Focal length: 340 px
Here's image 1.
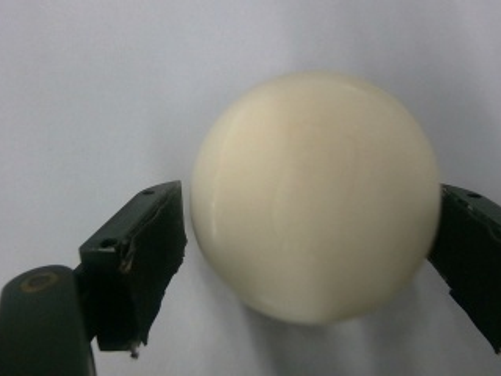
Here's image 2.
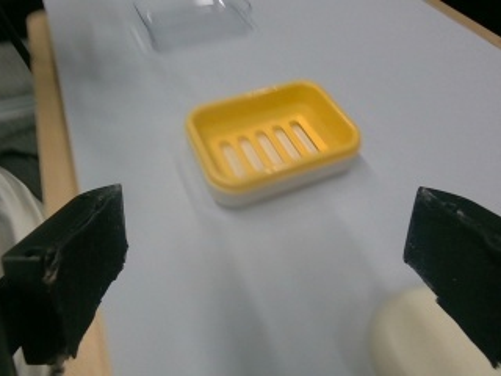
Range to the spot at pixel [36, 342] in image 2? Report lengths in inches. 2.4
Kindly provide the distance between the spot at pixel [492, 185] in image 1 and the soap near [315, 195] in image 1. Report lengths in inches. 3.0
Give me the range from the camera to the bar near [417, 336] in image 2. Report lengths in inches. 7.4
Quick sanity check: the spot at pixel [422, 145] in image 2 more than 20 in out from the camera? No.
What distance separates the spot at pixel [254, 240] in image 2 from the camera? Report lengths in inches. 10.1
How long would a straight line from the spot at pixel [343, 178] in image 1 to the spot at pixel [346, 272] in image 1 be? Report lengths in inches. 0.9
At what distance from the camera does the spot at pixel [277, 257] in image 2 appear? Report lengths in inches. 9.8
